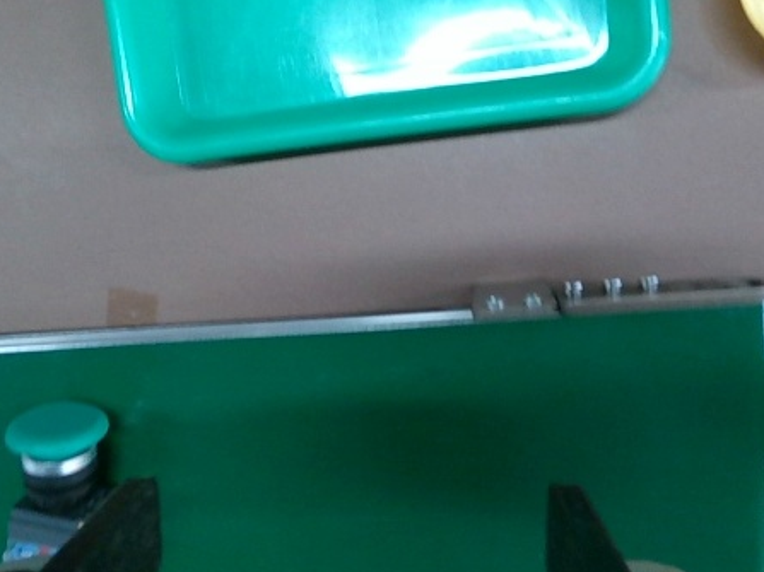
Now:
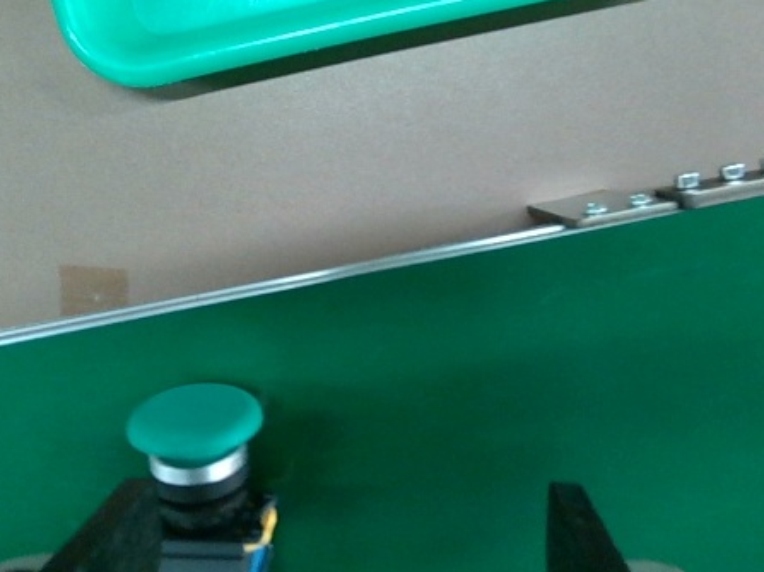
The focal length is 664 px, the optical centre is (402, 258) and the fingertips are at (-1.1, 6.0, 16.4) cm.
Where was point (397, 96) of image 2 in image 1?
[378, 183]
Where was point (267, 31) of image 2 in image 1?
[279, 128]
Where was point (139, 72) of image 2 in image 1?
[174, 152]
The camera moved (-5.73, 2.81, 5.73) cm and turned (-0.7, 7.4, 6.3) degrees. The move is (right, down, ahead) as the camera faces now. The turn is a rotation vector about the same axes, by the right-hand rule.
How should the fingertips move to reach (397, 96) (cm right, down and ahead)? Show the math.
Match in image 1: (378, 183)
Lens distortion: small
With the camera's turn undone = (378, 183) rotated by (0.7, -7.4, -6.3) degrees = (283, 182)
Disparity in x = 283 - 397 = -114 px
Pixels from centre = 283 - 402 = -119 px
Depth = (focal length * move right - pixels from centre * move ahead) / disparity = (664 * (-5.73) - (-119) * 5.73) / (-114) = (-3804.72 - (-681.87)) / (-114) = -3122.85 / (-114) = 27.4 cm
Right of the camera = (x - centre x) * depth / focal length = (397 - 402) * 27.4 / 664 = -0.2 cm
Down from the camera = (y - centre y) * depth / focal length = (96 - 258) * 27.4 / 664 = -6.7 cm
From the fingertips = (right, down, depth) - fingertips = (-0.2, -6.7, 27.4) - (-1.1, 6.0, 16.4) = (0.9, -12.7, 11.0) cm
Between the fingers? no
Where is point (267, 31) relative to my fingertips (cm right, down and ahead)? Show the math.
Match in image 1: (279, 128)
Lens distortion: small
With the camera's turn undone = (279, 128) rotated by (0.7, -7.4, -6.3) degrees = (173, 135)
Disparity in y = 135 - 31 = 104 px
Pixels from centre = 135 - 258 = -123 px
Depth = (focal length * move down - pixels from centre * move ahead) / disparity = (664 * 2.81 - (-123) * 5.73) / 104 = (1865.84 - (-704.79)) / 104 = 2570.63 / 104 = 24.7 cm
Right of the camera = (x - centre x) * depth / focal length = (267 - 402) * 24.7 / 664 = -5.0 cm
Down from the camera = (y - centre y) * depth / focal length = (31 - 258) * 24.7 / 664 = -8.4 cm
From the fingertips = (right, down, depth) - fingertips = (-5.0, -8.4, 24.7) - (-1.1, 6.0, 16.4) = (-3.9, -14.4, 8.3) cm
Between the fingers? no
